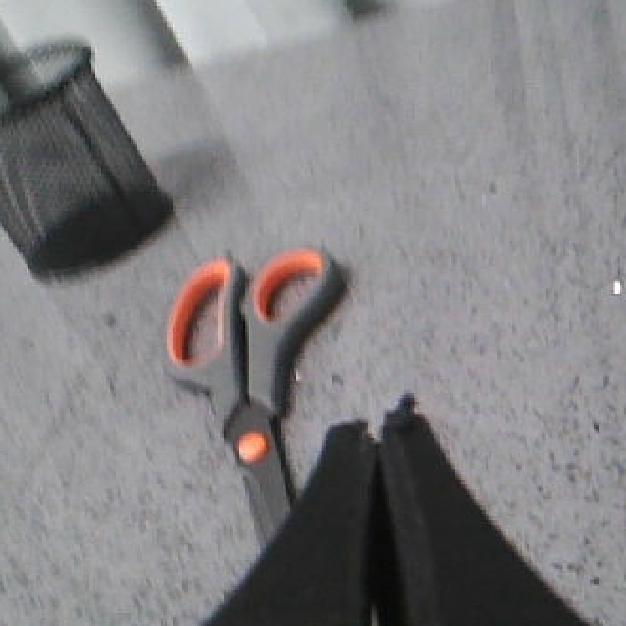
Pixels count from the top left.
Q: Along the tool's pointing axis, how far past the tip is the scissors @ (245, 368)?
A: Roughly 21.7 cm.
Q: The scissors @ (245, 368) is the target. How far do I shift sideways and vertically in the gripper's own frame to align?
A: The gripper should go 4.9 cm left and 10.1 cm down.
